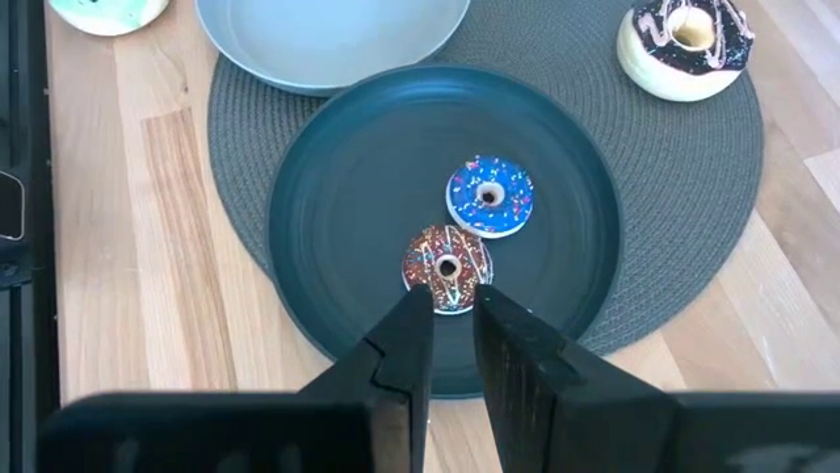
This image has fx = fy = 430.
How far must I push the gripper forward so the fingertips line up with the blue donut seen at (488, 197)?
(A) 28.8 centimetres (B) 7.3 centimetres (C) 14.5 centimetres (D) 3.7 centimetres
(C) 14.5 centimetres
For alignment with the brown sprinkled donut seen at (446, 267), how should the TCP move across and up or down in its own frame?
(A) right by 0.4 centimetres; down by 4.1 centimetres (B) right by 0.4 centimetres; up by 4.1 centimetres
(A) right by 0.4 centimetres; down by 4.1 centimetres
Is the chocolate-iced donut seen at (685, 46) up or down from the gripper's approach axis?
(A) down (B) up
(B) up
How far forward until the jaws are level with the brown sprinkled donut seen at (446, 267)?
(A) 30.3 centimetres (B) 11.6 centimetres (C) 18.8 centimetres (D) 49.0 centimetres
(B) 11.6 centimetres
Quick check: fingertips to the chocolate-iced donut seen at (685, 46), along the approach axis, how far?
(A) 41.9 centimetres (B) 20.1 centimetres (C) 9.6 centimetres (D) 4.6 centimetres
(B) 20.1 centimetres
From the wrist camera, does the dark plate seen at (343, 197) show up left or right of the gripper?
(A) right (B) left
(B) left
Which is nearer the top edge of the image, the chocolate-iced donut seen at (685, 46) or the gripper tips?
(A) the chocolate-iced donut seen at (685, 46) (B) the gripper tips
(A) the chocolate-iced donut seen at (685, 46)
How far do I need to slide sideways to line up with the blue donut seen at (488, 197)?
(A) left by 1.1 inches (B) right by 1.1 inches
(B) right by 1.1 inches
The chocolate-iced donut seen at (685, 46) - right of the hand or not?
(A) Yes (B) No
(A) Yes
